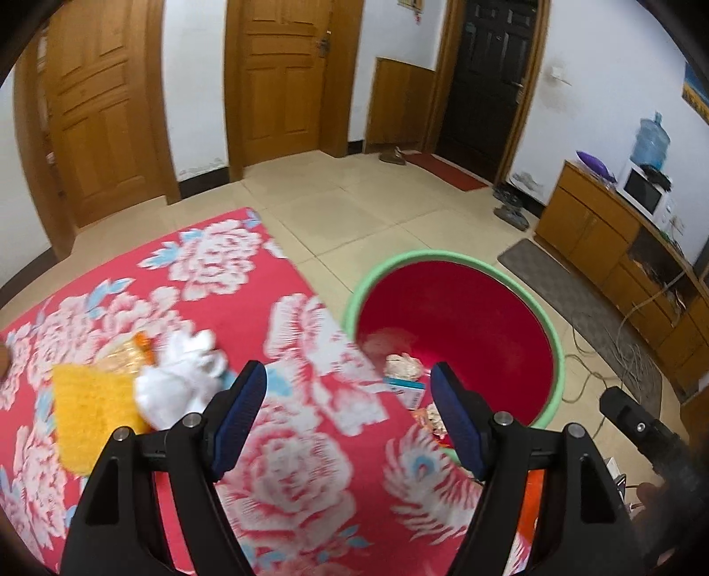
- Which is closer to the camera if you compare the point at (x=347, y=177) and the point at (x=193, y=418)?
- The point at (x=193, y=418)
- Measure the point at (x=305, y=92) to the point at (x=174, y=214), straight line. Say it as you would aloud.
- Four feet
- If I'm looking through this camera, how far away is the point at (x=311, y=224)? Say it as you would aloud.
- Four feet
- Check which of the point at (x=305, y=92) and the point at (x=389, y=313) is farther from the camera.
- The point at (x=305, y=92)
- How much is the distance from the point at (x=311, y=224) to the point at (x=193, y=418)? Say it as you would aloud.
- Four feet
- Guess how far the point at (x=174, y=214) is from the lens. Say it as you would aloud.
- Four feet
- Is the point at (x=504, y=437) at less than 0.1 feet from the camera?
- No
